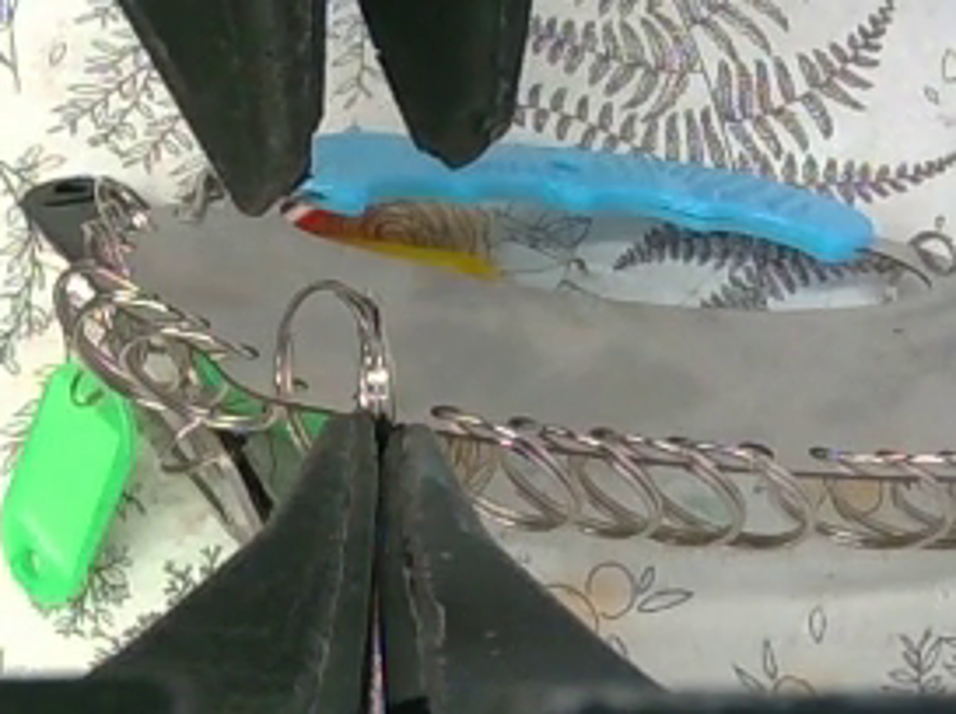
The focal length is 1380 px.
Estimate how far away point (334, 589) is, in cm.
9.7
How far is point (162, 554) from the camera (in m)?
0.245
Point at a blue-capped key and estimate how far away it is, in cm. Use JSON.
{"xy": [362, 169], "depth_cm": 26.2}
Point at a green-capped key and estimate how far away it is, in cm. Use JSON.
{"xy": [68, 484], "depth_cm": 22.5}
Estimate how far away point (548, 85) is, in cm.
28.9
